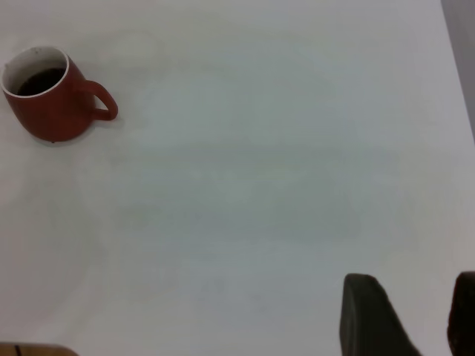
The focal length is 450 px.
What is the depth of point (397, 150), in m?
0.551
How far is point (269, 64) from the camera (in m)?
0.622
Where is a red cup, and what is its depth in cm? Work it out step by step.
Pixel: (48, 96)
Edge pixels: (16, 116), (83, 76)
Span in the image = sqrt((83 - 16)^2 + (116 - 76)^2) = 78 px
Physical span ≈ 8.9 cm
Distance from the camera = focal length * physical span / span in the image = 450 * 8.9 / 78 = 51.3 cm
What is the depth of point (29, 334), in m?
0.455
